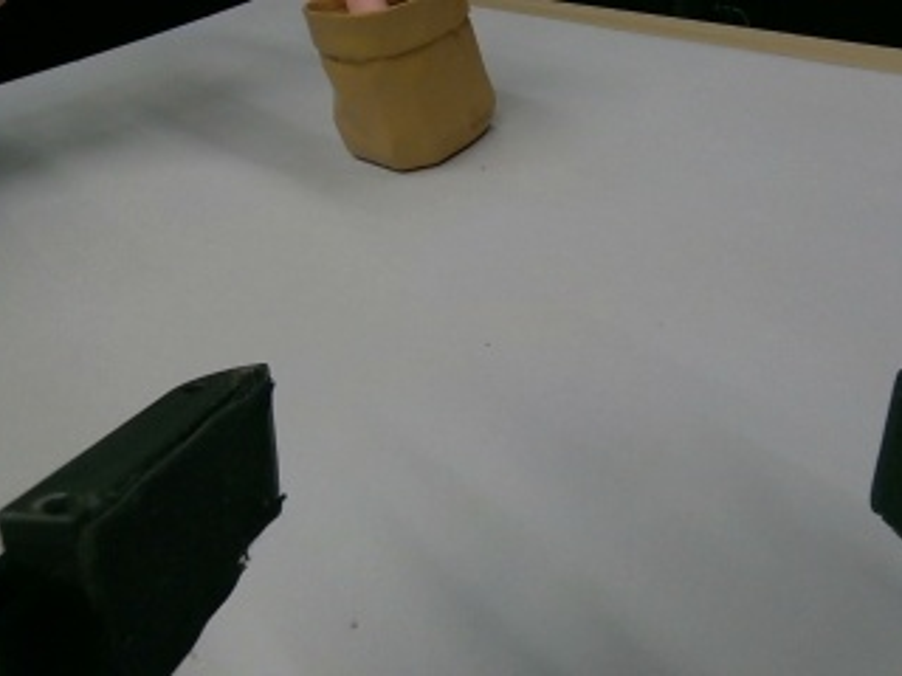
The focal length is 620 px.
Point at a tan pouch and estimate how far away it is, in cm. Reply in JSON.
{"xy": [415, 99], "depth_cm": 29.2}
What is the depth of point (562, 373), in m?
0.20
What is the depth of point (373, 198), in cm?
29.8
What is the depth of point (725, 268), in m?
0.23
